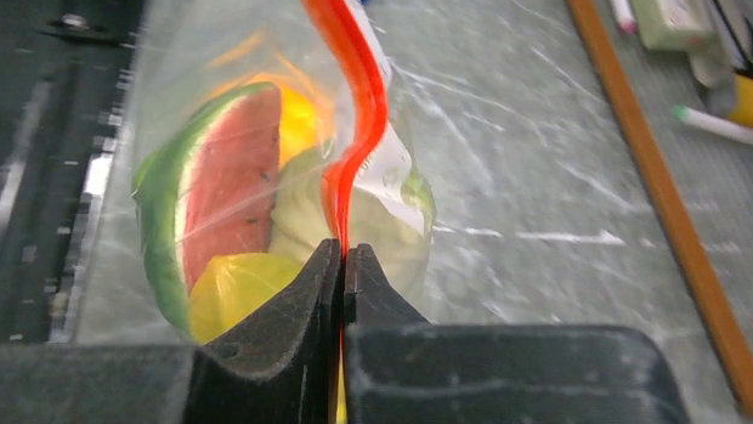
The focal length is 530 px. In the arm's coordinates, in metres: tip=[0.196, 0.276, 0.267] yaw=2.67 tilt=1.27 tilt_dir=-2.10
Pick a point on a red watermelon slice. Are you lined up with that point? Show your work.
Red watermelon slice: pixel (205, 177)
Going straight down, the gripper lands at: (301, 347)
Offset right in the picture ≈ -0.051 m
Offset up in the picture ≈ 0.046 m
Picture right, in the arm's axes = (cos(yaw), sin(yaw)) = (cos(2.67), sin(2.67)) = (-0.891, 0.454)
Picture up, in the arm's axes = (-sin(yaw), cos(yaw)) = (-0.454, -0.891)
Move = offset right × picture right + offset up × picture up = -0.051 × (-0.891, 0.454) + 0.046 × (-0.454, -0.891) = (0.025, -0.064) m
New position = tip + move = (0.196, 0.276) + (0.025, -0.064) = (0.221, 0.212) m
Length of the move = √(0.025² + (-0.064)²) = 0.069 m
Lined up (within 0.02 m)? 0.069 ≥ 0.02, so no
